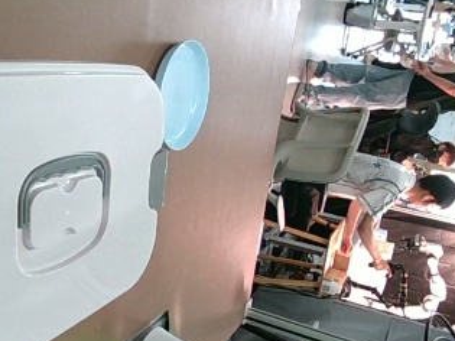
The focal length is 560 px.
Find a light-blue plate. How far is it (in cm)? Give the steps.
Pixel: (181, 80)
Opposite edges: (182, 42), (182, 148)
Size in the image = 148 - 42 = 106 px
Actual size ≈ 17.7 cm
Depth = focal length × actual size / size in the image = 560 × 17.7 / 106 = 93.5 cm
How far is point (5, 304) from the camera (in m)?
0.415
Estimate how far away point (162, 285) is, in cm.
107.7
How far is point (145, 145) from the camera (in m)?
0.555
